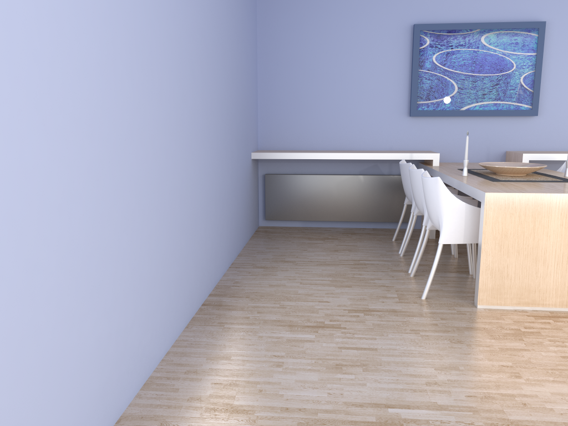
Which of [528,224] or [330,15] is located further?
[330,15]

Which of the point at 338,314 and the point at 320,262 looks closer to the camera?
the point at 338,314

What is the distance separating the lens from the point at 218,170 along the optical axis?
349 centimetres

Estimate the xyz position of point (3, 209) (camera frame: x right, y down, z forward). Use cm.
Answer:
(-69, -1, 121)

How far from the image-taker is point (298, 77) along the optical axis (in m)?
5.16

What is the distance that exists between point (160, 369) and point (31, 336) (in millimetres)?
1024

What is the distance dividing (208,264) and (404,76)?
3.05 meters

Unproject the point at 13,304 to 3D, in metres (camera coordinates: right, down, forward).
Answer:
(-0.69, 0.23, 1.26)

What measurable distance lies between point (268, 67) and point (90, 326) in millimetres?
4025

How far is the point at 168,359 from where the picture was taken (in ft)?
7.80

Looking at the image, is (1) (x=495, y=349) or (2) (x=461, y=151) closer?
(1) (x=495, y=349)

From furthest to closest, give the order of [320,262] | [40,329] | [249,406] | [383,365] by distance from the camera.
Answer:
1. [320,262]
2. [383,365]
3. [249,406]
4. [40,329]

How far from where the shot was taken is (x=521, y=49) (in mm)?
4834

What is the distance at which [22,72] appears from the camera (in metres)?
1.28

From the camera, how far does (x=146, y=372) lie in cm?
218

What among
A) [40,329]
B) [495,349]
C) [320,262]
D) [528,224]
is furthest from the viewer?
[320,262]

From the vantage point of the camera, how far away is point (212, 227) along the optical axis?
11.0 ft

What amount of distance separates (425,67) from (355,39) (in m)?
0.76

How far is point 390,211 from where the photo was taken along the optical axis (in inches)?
206

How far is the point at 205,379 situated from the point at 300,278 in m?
1.52

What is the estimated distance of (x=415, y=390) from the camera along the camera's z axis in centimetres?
210

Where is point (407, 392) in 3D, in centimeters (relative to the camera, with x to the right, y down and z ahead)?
(52, 76, 208)

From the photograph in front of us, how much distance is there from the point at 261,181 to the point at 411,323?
2931 millimetres
